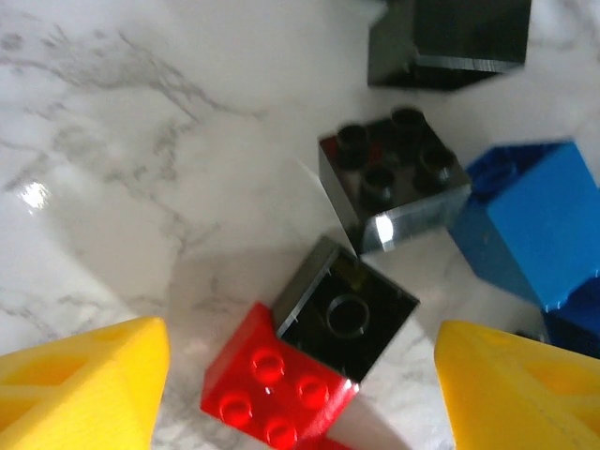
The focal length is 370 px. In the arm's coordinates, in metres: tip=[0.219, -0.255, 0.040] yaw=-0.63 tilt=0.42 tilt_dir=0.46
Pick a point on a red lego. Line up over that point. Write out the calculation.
Red lego: pixel (272, 393)
Where the gripper would land: (297, 326)
Gap right in the image ≈ -0.007 m
Gap up in the image ≈ -0.021 m
Image right, in the arm's axes = (cos(yaw), sin(yaw)) = (cos(-0.63), sin(-0.63)) = (0.808, -0.589)
Image up, in the arm's axes = (-sin(yaw), cos(yaw)) = (0.589, 0.808)
Move = gap right × image right + gap up × image up = -0.007 × (0.808, -0.589) + (-0.021) × (0.589, 0.808) = (-0.018, -0.013) m
Goal = tip + move = (0.219, -0.255) + (-0.018, -0.013) = (0.201, -0.268) m
Distance to move = √((-0.018)² + (-0.013)²) = 0.022 m
Lined up before moving (within 0.02 m)? 0.022 ≥ 0.02, so no
